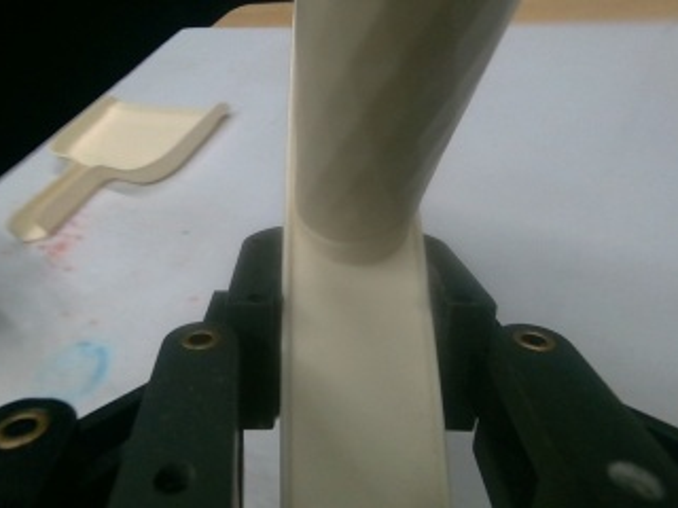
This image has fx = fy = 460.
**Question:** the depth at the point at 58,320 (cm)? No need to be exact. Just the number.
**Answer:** 29

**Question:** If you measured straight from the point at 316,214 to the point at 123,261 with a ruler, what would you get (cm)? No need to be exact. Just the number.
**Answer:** 27

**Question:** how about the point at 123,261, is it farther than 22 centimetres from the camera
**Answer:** Yep.

